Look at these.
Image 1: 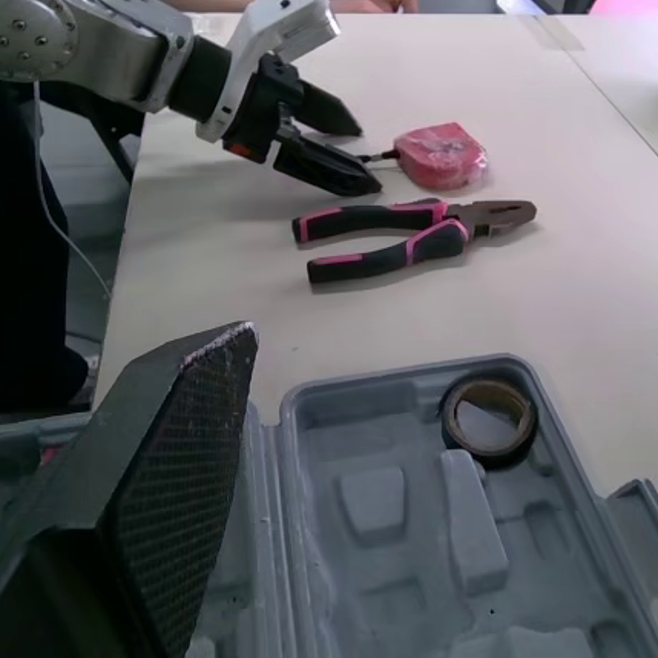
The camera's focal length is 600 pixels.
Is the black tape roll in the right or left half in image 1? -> right
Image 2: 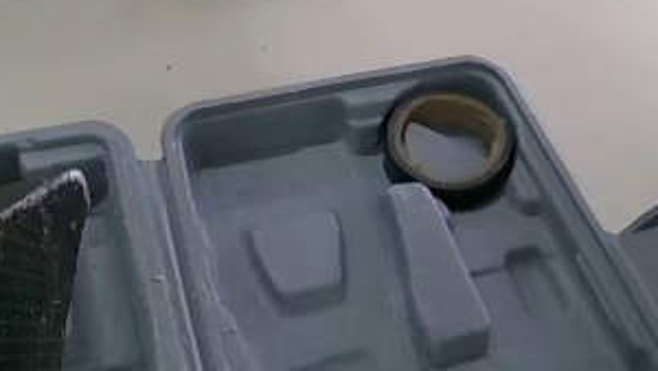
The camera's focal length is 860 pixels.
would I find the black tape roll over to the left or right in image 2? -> right
